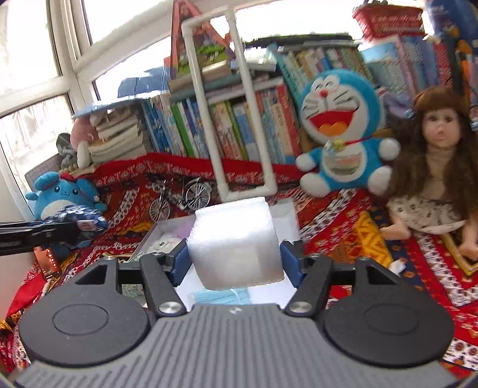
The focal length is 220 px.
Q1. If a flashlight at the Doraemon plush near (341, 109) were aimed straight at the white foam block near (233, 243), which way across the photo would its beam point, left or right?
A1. left

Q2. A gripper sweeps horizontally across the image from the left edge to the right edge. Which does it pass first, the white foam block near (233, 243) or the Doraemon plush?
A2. the white foam block

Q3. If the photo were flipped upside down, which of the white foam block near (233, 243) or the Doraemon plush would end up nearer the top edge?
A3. the white foam block

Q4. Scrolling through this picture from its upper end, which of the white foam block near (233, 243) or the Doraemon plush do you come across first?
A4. the Doraemon plush

